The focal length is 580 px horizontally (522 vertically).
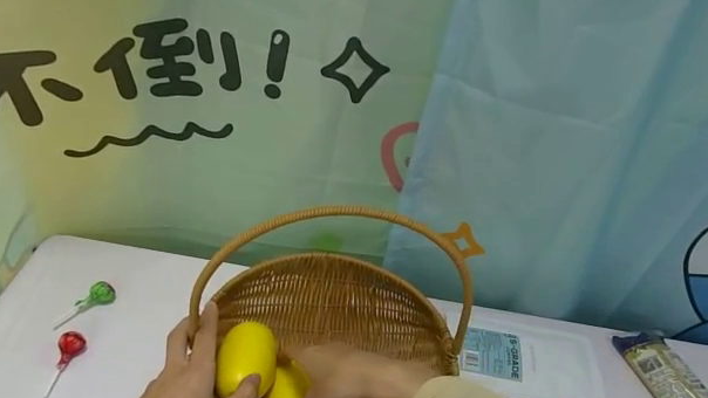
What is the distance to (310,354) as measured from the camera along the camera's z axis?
0.51 m

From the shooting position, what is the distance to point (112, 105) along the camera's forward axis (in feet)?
2.16

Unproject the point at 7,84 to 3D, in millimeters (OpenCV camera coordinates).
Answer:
(-336, -123, 584)

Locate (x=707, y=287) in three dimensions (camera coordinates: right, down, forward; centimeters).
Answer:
(47.5, 13.2, 75.7)

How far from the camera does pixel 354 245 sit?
2.637 ft

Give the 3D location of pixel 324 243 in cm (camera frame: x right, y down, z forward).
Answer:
(-4.1, 6.9, 79.7)

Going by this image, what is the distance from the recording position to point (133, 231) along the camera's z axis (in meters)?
0.77

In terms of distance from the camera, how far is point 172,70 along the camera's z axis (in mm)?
655

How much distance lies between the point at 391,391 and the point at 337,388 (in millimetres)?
49

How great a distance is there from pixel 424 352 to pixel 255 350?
18.3 centimetres

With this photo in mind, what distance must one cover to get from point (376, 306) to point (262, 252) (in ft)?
0.65

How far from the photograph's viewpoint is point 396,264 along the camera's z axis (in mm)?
805

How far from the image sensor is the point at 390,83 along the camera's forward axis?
0.63 meters

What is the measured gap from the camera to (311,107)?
0.66 meters

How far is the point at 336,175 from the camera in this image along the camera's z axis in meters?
0.72

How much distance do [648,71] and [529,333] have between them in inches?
14.98
